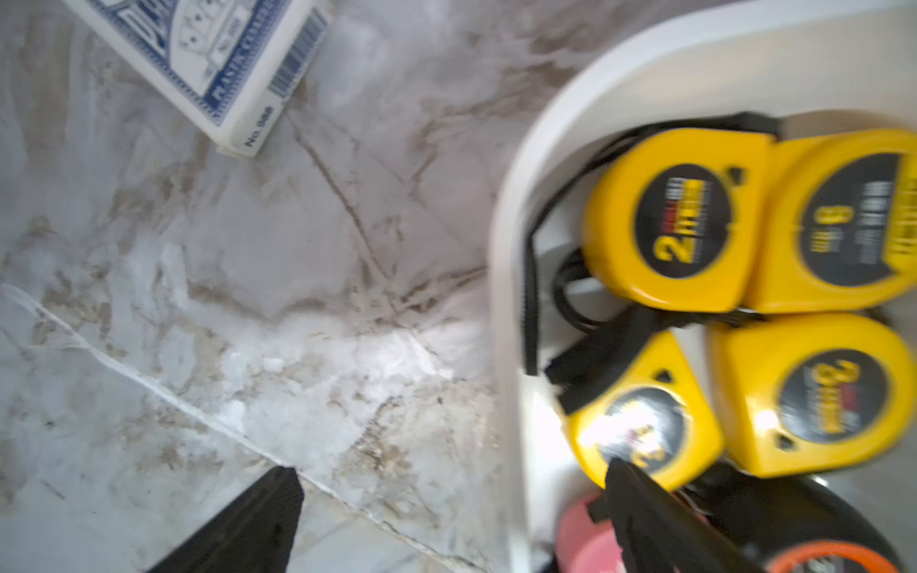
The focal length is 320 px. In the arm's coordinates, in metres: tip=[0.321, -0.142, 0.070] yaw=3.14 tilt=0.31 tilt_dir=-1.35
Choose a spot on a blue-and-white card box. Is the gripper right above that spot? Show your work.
Blue-and-white card box: at (213, 53)
Where the gripper would land: (462, 386)
Error right in the picture: about -0.090 m
Error up in the picture: about 0.128 m
Picture right, in the arm's axes = (cos(yaw), sin(yaw)) = (cos(3.14), sin(3.14)) = (-1.000, 0.002)
Picture up, in the arm's axes = (-sin(yaw), cos(yaw)) = (-0.002, -1.000)
Move = error right * picture right + error up * picture up = -0.090 * (-1.000, 0.002) + 0.128 * (-0.002, -1.000) = (0.090, -0.128) m
New position = tip + move = (0.321, -0.142) + (0.090, -0.128) = (0.411, -0.270) m
Length of the move = sqrt(0.090^2 + (-0.128)^2) = 0.156 m
Lined up (within 0.02 m)? 0.156 >= 0.02, so no
